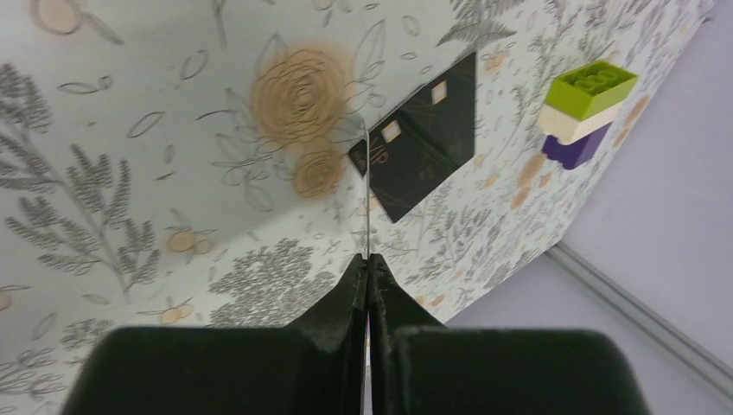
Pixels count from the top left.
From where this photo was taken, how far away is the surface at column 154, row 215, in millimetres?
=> 140 millimetres.
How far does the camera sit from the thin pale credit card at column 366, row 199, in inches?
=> 8.5 inches.
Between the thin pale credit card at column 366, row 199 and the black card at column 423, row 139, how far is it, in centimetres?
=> 4.7 centimetres.
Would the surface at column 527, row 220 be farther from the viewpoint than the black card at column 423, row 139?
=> Yep.
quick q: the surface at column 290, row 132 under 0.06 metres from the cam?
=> Nope.
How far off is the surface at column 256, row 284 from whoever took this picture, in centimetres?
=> 20.3 centimetres.
